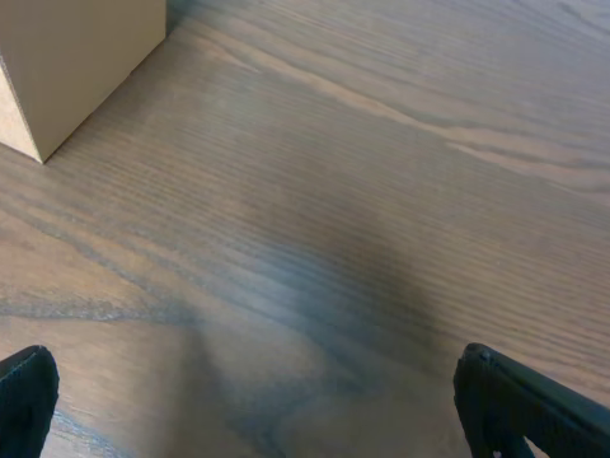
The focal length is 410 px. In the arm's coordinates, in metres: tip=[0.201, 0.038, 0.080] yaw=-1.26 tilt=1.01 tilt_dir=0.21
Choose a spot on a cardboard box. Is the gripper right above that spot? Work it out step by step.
Cardboard box: at (10, 64)
Where the gripper would land: (214, 430)
Gap right in the image ~ -0.101 m
Gap up in the image ~ 0.128 m
Image right, in the arm's axes = (cos(yaw), sin(yaw)) = (cos(-1.26), sin(-1.26)) = (0.306, -0.952)
Image up, in the arm's axes = (-sin(yaw), cos(yaw)) = (0.952, 0.306)
Move = gap right * image right + gap up * image up = -0.101 * (0.306, -0.952) + 0.128 * (0.952, 0.306) = (0.091, 0.135) m
Goal = tip + move = (0.201, 0.038) + (0.091, 0.135) = (0.292, 0.173) m
Length of the move = sqrt(0.091**2 + 0.135**2) = 0.163 m
Lined up (within 0.02 m)? 0.163 >= 0.02, so no
